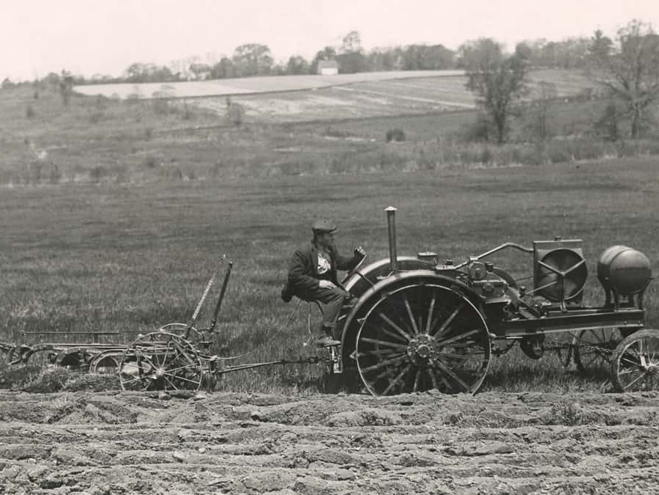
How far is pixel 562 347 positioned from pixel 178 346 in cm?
375

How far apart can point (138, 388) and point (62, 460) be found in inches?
70.4

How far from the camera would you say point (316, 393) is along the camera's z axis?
7300 mm

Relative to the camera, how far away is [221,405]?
6.63 meters

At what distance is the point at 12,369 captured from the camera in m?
7.36

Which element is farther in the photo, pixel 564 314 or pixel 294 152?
pixel 294 152

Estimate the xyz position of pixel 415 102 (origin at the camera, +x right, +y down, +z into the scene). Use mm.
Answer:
(4329, -7293, 38169)

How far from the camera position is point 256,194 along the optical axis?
2179 cm

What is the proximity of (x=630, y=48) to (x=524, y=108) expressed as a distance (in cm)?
553

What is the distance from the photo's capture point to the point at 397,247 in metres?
16.2

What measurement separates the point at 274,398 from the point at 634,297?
403 cm

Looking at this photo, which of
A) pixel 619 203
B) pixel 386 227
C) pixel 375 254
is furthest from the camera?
pixel 619 203

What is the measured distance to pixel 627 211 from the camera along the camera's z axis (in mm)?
20330

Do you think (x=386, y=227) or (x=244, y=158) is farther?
(x=244, y=158)

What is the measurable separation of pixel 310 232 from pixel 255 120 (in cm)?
1239

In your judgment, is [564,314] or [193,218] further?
[193,218]

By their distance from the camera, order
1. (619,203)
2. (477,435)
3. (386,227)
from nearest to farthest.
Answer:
(477,435), (386,227), (619,203)

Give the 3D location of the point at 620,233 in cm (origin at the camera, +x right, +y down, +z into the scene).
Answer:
(677, -32, 1752)

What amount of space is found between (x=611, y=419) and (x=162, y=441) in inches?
140

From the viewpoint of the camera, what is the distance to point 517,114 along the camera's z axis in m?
32.0

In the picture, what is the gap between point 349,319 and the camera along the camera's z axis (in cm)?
688

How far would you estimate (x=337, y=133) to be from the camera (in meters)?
28.6

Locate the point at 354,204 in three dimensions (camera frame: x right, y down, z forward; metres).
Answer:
(0.71, -1.20, 21.19)
